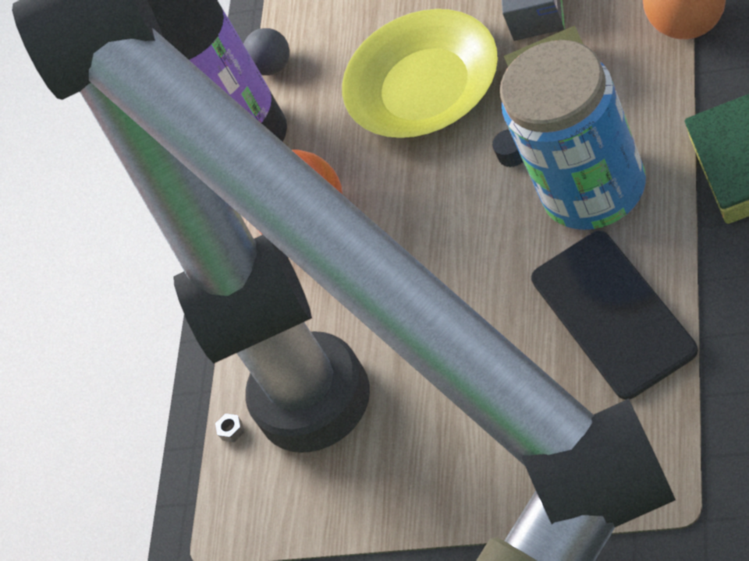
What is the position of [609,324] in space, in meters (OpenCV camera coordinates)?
(0.181, 0.034, 1.581)

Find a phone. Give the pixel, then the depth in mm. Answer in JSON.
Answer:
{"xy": [614, 315], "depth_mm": 1584}

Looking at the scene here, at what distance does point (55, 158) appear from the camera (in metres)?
2.91

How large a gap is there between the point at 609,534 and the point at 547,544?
48 millimetres

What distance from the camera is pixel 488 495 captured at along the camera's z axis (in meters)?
1.54

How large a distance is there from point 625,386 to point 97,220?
1403mm

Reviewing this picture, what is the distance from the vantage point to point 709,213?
1621mm

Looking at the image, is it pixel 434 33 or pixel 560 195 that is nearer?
pixel 560 195

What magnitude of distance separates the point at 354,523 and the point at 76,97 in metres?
1.53

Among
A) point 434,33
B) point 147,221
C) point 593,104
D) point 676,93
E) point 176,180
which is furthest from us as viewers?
point 147,221

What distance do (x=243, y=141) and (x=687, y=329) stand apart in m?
0.41

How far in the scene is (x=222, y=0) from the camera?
297.9 cm

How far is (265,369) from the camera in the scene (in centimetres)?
154.8

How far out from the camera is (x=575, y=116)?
153.3cm

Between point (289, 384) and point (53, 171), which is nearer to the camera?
point (289, 384)

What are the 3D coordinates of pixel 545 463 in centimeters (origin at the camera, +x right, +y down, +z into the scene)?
(11.0, 11.8, 131.6)

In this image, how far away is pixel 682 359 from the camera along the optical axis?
1.54 m

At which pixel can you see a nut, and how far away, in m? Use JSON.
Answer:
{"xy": [225, 424], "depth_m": 1.651}

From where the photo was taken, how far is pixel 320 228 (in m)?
1.34
